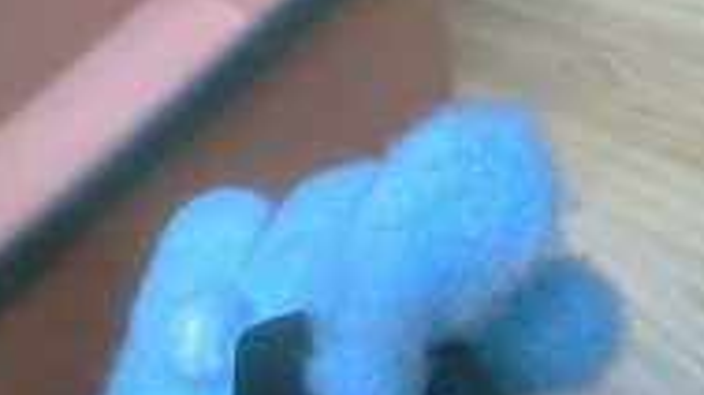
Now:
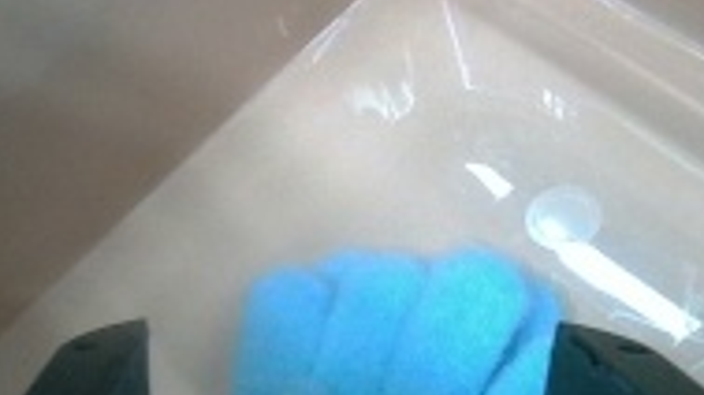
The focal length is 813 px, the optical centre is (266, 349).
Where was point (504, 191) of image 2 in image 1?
hidden
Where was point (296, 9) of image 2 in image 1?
out of view
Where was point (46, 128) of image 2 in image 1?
out of view
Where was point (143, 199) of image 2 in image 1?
[30, 100]
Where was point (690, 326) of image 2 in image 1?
hidden
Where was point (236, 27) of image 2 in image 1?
[78, 2]
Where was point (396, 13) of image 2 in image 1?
out of view
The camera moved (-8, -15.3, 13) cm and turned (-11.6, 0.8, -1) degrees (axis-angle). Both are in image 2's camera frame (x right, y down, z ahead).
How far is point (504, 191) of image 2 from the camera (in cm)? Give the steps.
Same point in image 1: hidden, so can't triangulate
Depth by eye ~ 18.8 cm
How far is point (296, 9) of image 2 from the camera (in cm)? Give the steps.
Same point in image 1: out of view, so can't triangulate
Depth by eye ~ 20.6 cm
